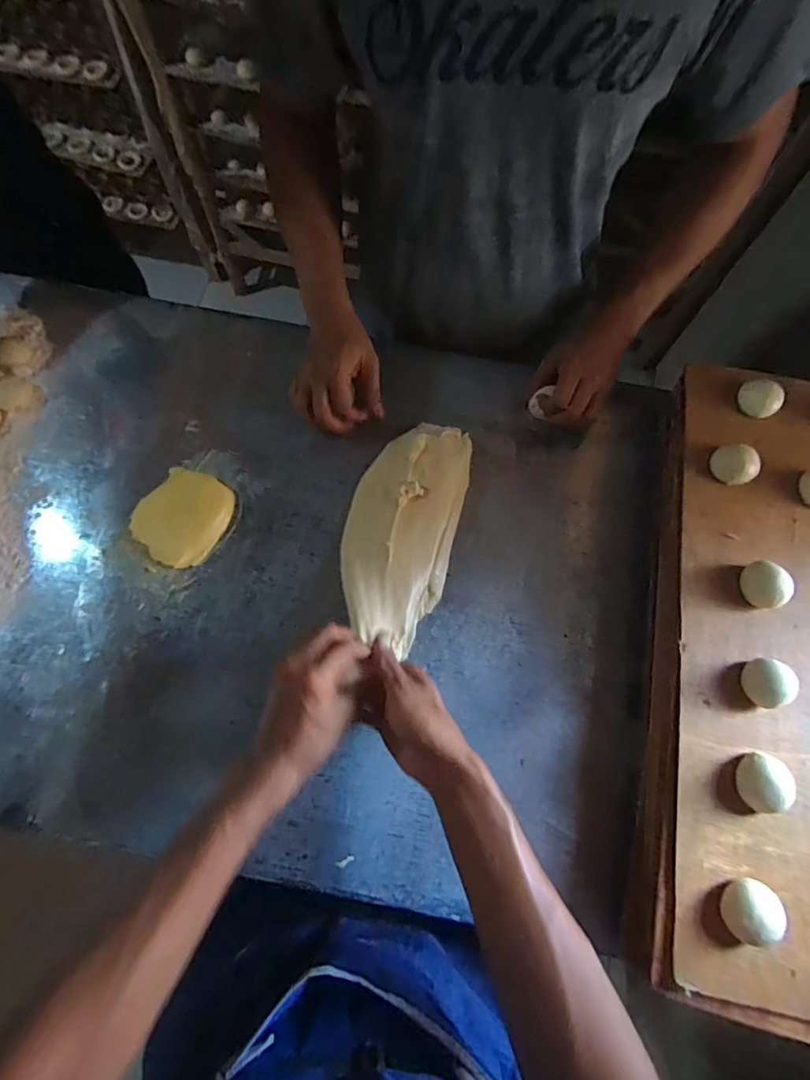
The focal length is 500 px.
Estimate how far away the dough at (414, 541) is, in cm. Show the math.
Edge pixels: (426, 424), (372, 644)
Real size: about 25.4 cm
Size in the image = sqrt((426 - 372)^2 + (644 - 424)^2) = 227 px
Depth = focal length * real size / size in the image = 500 * 25.4 / 227 = 55.9 cm
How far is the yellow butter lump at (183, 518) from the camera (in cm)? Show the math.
Edge pixels: (213, 476), (150, 559)
Real size: about 11.7 cm
Size in the image = sqrt((213 - 150)^2 + (559 - 476)^2) = 104 px
Depth = focal length * real size / size in the image = 500 * 11.7 / 104 = 56.2 cm
